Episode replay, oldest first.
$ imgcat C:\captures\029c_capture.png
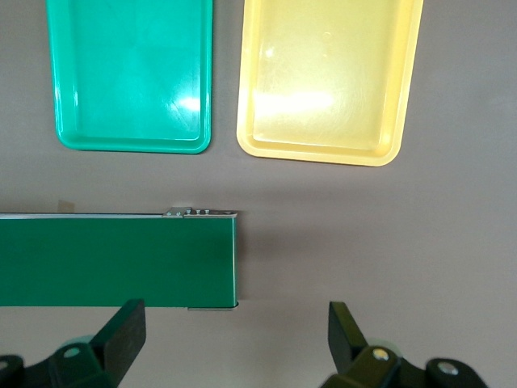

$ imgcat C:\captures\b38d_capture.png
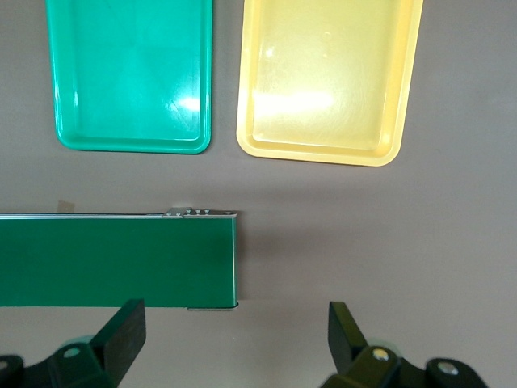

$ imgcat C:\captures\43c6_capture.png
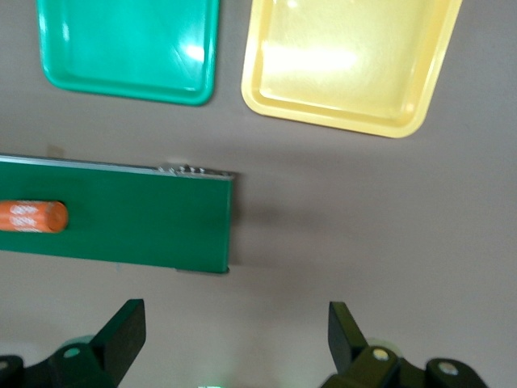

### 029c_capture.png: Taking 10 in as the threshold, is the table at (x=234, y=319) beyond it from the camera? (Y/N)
Y.

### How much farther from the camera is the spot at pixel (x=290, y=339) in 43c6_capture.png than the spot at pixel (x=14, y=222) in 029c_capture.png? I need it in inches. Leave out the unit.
4.4

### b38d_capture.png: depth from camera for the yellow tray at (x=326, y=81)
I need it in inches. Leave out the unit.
20.1

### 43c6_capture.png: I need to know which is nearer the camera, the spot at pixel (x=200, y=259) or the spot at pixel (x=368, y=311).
spot at pixel (x=200, y=259)

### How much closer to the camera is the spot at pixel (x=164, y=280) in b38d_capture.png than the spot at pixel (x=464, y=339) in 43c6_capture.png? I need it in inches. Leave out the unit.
3.0

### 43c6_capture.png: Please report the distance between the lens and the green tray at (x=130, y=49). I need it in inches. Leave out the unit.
18.2

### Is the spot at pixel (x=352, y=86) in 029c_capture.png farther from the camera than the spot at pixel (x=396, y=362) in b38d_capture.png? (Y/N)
Y.

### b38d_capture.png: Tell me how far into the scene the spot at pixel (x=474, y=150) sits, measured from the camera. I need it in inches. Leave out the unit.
20.8

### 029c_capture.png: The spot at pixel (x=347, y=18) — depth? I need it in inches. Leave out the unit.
19.4

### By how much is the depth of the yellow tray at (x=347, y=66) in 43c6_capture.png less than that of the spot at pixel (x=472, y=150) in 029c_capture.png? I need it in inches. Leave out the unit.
2.9

